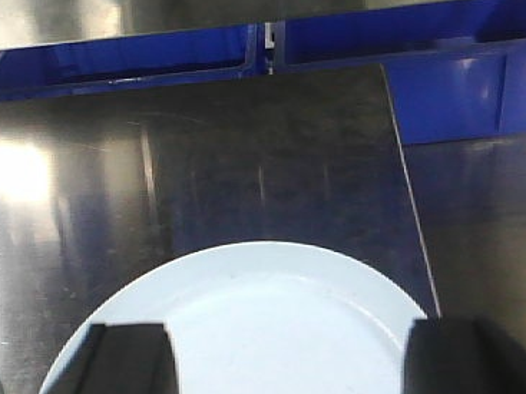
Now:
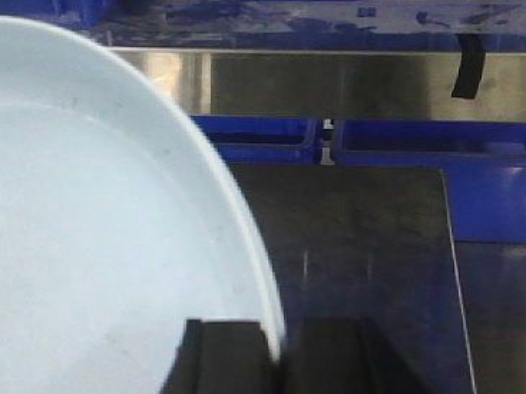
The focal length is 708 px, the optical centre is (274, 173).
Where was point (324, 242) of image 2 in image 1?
[262, 157]
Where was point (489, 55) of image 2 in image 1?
out of view
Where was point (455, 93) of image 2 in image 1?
out of view
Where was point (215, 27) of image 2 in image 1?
out of view
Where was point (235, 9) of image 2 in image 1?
out of view
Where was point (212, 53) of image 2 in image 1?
out of view
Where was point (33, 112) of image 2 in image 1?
out of view
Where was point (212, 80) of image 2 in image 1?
out of view
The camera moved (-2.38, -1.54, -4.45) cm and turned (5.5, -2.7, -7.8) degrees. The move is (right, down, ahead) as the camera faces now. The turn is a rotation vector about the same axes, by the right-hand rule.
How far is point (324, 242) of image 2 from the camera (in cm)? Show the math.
In image 1: (262, 157)
Lens distortion: small
Without the rotation = (262, 157) rotated by (-5.5, 2.7, 7.8) degrees = (293, 226)
Shift in x = 293 − 324 = -31 px
Pixels from centre = 293 − 274 = 19 px
Depth = (focal length × move right − pixels from centre × move ahead) / shift = (708 × (-2.38) − 19 × (-4.45)) / (-31) = (-1685.04 − (-84.55)) / (-31) = -1600.49 / (-31) = 51.6 cm
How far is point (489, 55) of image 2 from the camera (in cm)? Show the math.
In image 1: out of view, so can't triangulate
Estimated depth ≈ 53.2 cm
